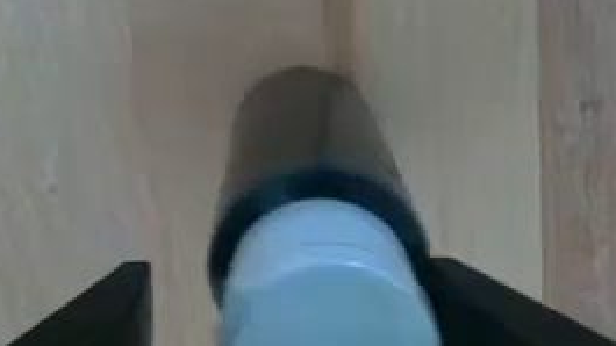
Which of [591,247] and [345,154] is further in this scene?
[591,247]

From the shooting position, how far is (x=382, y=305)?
86 millimetres

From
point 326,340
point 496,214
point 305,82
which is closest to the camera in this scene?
point 326,340

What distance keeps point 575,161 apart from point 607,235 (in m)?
0.02

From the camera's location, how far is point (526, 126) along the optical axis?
18.1 cm

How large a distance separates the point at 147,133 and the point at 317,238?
0.10 meters

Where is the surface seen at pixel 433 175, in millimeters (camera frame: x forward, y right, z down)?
(185, 29, 0)

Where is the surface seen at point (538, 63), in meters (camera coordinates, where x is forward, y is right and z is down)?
(0.176, 0.051, -0.025)

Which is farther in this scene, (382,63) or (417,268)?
(382,63)

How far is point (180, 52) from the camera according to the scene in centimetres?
17.3

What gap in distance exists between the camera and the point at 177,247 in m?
0.19

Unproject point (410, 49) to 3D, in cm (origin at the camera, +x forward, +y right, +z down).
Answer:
(17.4, 2.2, -2.8)

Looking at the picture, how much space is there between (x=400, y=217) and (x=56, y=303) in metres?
0.12

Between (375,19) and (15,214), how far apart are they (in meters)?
0.10

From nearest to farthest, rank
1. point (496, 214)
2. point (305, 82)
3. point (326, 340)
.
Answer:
point (326, 340) < point (305, 82) < point (496, 214)

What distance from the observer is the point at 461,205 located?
0.19 m

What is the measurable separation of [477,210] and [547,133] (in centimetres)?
2.4

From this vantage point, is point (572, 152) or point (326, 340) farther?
point (572, 152)

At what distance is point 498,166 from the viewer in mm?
184

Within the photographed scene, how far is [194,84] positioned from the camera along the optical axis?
175mm

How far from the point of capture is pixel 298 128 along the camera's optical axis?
131mm

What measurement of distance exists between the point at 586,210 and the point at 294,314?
0.12 meters

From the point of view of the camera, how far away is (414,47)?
0.17 m
